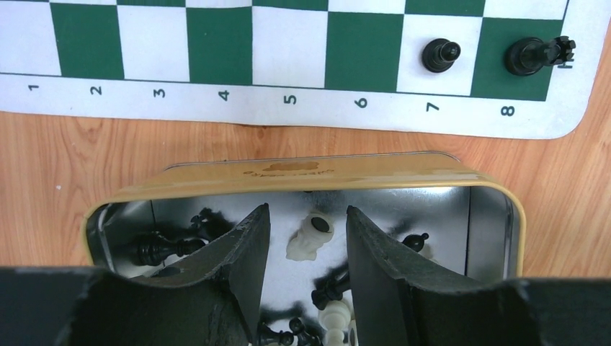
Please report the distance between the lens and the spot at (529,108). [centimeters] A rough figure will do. 16
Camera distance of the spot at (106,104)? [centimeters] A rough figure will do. 17
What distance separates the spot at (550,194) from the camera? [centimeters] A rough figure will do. 17
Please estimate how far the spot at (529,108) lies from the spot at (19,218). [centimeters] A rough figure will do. 31
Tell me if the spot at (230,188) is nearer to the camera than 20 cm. yes
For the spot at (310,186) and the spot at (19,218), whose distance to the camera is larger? spot at (19,218)
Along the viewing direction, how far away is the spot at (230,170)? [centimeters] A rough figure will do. 15
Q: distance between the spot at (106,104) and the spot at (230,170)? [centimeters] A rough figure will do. 9
